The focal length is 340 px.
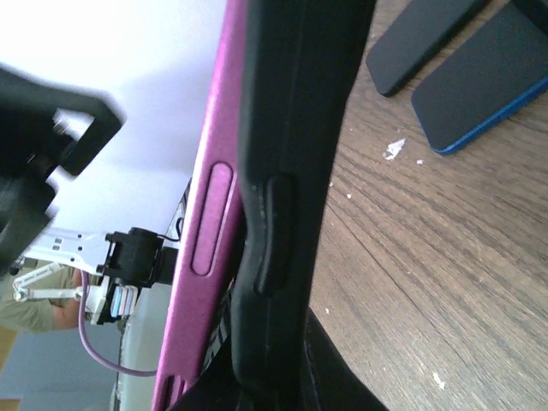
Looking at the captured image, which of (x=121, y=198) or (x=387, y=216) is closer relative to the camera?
(x=387, y=216)

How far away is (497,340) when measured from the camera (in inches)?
6.72

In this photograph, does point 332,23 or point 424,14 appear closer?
point 332,23

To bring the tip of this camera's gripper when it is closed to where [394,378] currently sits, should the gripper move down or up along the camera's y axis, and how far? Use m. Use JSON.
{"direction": "down", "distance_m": 0.077}

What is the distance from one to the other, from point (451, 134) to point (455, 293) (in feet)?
0.34

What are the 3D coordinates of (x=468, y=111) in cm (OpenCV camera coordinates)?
(12.7, -6.1, 21.4)

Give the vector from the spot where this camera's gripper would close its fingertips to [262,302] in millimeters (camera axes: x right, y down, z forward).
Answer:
(-3, -20, -47)

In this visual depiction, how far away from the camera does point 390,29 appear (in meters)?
0.31

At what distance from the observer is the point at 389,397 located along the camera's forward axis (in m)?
0.21

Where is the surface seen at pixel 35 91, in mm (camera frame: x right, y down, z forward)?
(-102, -49, 143)

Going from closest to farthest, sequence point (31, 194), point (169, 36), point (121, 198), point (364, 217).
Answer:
1. point (31, 194)
2. point (364, 217)
3. point (169, 36)
4. point (121, 198)

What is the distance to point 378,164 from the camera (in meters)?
0.28

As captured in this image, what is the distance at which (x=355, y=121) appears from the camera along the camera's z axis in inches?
12.83

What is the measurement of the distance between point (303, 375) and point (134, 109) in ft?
2.49

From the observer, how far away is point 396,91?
287mm

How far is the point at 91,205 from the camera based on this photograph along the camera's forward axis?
794 millimetres

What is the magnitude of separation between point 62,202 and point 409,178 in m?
0.79

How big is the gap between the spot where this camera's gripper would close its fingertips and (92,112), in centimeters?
11.7

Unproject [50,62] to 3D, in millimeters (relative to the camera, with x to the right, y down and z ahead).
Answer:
(-425, -274, 631)

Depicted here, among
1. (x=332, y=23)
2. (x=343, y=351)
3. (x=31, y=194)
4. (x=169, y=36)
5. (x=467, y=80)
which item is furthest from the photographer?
(x=169, y=36)

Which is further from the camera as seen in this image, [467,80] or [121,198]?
[121,198]

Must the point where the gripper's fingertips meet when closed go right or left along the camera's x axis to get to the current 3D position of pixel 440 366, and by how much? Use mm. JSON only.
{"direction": "right", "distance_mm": 96}

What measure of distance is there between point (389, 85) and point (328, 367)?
277mm

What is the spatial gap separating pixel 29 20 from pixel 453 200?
745 millimetres

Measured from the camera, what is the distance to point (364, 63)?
1.123 feet

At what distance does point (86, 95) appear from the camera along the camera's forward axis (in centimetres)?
13.9

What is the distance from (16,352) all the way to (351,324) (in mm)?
3820
